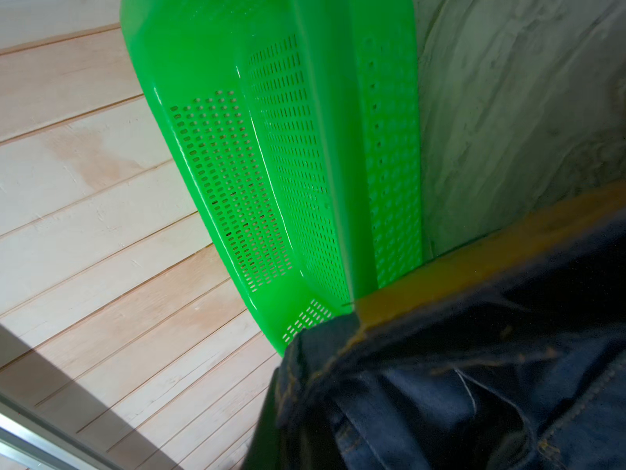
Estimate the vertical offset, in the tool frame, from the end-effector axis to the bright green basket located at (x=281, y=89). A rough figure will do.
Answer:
In gripper coordinates, the vertical correction needed to align with the bright green basket located at (x=281, y=89) is 9 cm up.
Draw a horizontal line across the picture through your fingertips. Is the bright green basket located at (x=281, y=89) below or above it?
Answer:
In the picture, the bright green basket located at (x=281, y=89) is above the fingertips.
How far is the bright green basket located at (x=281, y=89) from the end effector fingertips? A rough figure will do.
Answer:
The fingertips are 22 cm from the bright green basket located at (x=281, y=89).
